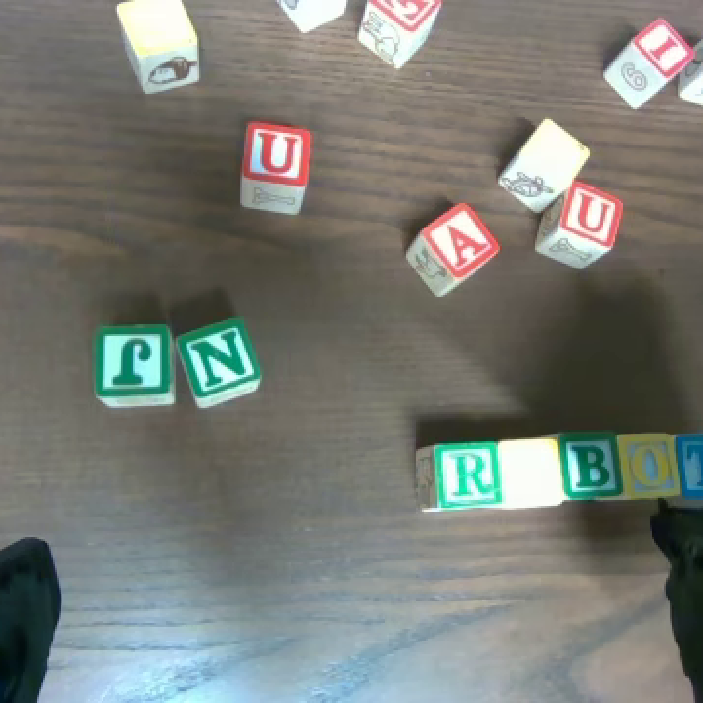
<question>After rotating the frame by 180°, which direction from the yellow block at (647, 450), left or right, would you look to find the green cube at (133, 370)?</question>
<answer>right</answer>
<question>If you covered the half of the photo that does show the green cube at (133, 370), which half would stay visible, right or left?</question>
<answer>right</answer>
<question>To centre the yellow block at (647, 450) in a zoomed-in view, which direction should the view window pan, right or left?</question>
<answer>right</answer>
